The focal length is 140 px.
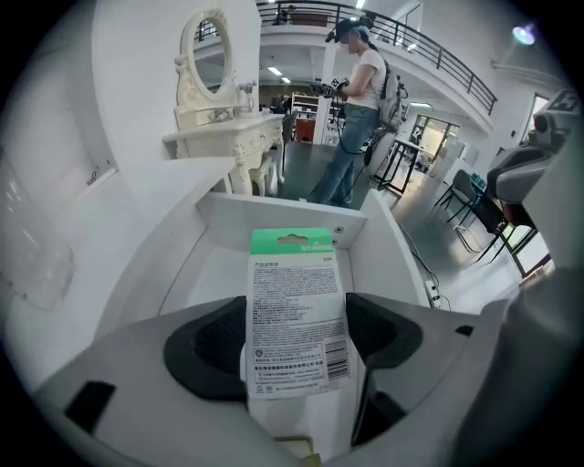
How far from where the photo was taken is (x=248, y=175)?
0.65 meters

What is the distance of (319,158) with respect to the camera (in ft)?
8.05

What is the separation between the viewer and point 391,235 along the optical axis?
0.441 feet

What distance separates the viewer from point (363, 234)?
20.1 cm

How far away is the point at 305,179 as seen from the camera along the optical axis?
1.79 meters

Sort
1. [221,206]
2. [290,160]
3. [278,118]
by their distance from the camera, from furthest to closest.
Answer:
[290,160] > [278,118] > [221,206]

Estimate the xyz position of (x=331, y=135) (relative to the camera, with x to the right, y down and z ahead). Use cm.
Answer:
(100.1, -252.2, 310.5)

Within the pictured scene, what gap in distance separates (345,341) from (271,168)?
4.361 ft

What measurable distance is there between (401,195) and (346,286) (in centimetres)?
239.4

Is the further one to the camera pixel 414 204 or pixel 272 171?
pixel 414 204

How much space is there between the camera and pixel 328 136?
3.12m

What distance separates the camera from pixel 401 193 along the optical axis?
71.20 inches

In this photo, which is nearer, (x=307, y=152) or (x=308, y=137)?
(x=307, y=152)

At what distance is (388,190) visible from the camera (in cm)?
186.6

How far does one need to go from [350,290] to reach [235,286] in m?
0.18

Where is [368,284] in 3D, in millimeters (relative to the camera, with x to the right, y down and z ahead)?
(101, 71, 167)

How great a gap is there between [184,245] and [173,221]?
0.397 ft

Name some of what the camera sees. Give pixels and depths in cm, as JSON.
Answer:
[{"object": "packet", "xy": [297, 311], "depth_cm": 9.3}]
